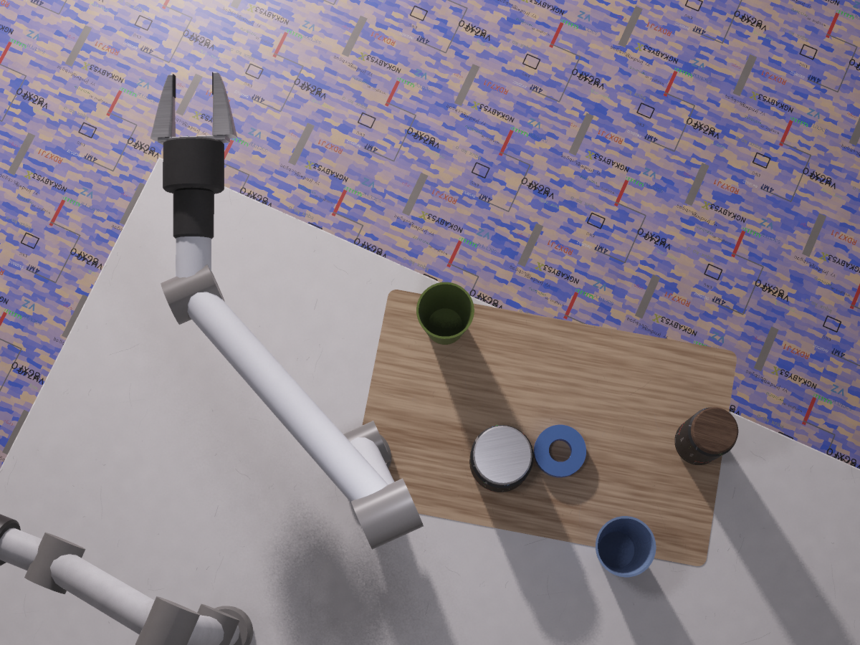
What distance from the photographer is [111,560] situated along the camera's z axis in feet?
6.847

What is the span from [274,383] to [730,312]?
4.366 feet

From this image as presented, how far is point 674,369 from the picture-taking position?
6.996 feet

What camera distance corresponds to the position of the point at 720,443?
1970 mm

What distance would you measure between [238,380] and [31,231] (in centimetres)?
96.2

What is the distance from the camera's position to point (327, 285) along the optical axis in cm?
215.9

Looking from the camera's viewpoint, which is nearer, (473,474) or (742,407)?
(473,474)

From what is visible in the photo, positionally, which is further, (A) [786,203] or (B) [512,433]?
(A) [786,203]

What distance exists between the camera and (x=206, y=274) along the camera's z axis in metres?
1.882

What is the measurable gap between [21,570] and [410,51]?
135.8 centimetres

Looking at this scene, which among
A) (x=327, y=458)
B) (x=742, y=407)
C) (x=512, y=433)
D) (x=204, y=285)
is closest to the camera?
(x=327, y=458)

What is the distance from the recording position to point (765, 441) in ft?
6.933

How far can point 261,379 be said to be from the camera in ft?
5.886

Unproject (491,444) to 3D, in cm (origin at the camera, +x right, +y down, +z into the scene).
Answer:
(8.2, 16.3, 201.6)

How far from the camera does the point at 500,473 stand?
6.591 ft

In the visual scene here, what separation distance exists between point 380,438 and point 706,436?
0.427 m

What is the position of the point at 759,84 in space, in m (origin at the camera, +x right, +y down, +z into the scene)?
(0.646, -0.467, 2.964)

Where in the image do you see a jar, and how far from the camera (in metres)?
(501, 458), 2.013 metres
